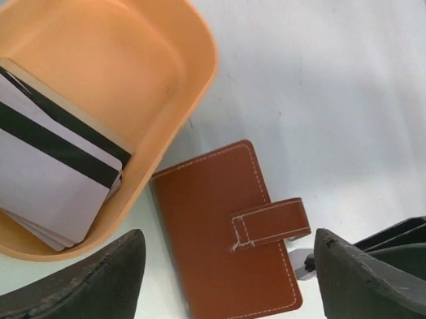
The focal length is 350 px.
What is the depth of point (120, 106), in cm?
22.7
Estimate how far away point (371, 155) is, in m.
0.421
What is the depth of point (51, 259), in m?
0.150
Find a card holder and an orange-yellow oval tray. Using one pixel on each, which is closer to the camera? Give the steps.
Card holder: at (227, 235), depth: about 21.0 cm
Orange-yellow oval tray: at (154, 49), depth: about 25.3 cm
Comparison: 21.0 < 25.3
Closer: card holder
